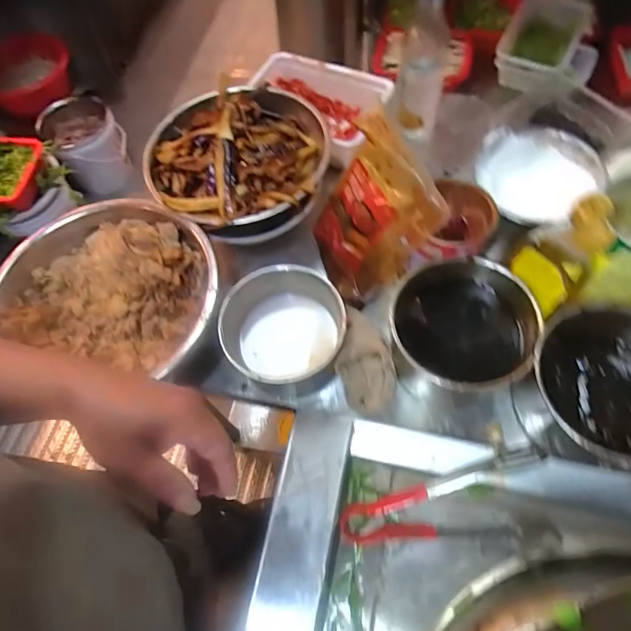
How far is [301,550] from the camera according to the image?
45.0 cm

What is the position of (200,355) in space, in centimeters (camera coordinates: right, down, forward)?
(-14.4, 5.0, 54.6)

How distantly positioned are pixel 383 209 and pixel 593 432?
32.0 cm

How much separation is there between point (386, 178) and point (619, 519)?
17.90 inches

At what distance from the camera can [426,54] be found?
0.591 m

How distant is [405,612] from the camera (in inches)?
18.09

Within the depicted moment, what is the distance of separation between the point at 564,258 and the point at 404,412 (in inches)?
9.51

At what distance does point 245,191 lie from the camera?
1.818 ft

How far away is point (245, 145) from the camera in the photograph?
22.18 inches

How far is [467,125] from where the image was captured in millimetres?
733

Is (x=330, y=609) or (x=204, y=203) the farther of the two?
(x=204, y=203)

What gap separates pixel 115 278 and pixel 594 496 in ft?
1.993

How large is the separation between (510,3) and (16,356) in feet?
5.773

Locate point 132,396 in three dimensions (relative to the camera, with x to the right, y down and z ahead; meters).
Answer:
(-0.131, 0.058, 0.313)

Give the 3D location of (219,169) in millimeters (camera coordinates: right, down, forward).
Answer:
(-123, -187, 564)

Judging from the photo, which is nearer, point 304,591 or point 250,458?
point 304,591

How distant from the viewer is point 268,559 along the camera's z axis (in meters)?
0.448

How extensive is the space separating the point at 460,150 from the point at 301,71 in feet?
0.956

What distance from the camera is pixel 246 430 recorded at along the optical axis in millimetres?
1090

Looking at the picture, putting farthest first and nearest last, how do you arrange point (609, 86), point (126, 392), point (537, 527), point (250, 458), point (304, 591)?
point (609, 86), point (250, 458), point (537, 527), point (304, 591), point (126, 392)

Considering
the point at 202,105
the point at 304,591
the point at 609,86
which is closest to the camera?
the point at 304,591

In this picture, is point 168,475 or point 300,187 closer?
point 168,475

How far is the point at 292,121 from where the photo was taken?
630mm
